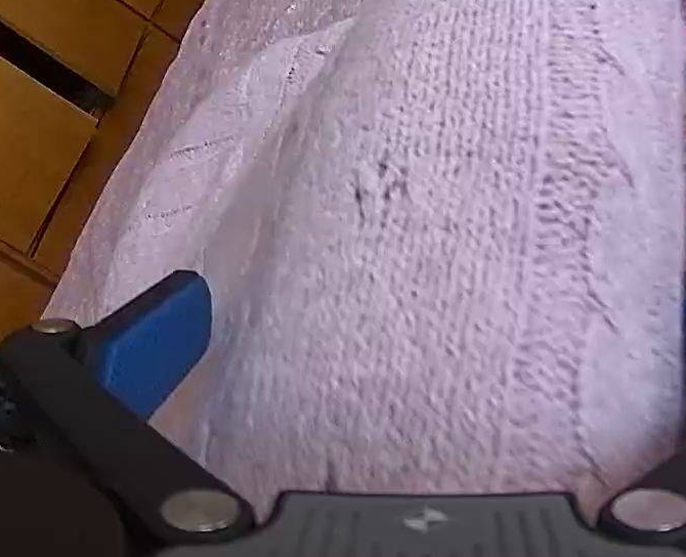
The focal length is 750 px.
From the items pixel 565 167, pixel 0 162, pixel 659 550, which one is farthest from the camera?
pixel 0 162

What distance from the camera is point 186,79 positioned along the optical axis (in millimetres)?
734

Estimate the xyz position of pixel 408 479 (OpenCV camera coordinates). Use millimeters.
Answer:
(8, 26, 95)

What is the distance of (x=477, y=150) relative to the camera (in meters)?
0.108

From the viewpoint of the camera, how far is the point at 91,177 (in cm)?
196.4

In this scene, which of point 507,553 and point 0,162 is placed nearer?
point 507,553

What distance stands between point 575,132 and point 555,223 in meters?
0.015

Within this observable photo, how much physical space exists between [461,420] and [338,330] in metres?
0.022

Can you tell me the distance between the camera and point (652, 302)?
9.8cm

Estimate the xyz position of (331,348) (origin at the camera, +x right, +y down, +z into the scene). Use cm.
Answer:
(-0.2, 1.0, 10.7)

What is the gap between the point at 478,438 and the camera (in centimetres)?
9.3

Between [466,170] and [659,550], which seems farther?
[466,170]

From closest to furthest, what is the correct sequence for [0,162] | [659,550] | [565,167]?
[659,550]
[565,167]
[0,162]

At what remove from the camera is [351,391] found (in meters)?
0.103

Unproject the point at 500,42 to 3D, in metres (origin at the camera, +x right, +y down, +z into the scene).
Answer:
(0.025, -0.037, 0.115)

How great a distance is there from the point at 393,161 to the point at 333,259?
0.017 meters

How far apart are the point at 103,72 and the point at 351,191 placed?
2.053 meters

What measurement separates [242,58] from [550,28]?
0.491 m

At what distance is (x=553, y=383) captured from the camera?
93 millimetres

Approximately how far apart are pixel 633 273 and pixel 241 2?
2.292 feet

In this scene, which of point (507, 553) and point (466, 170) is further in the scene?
point (466, 170)

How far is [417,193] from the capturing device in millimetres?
108

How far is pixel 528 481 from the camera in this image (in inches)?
3.50
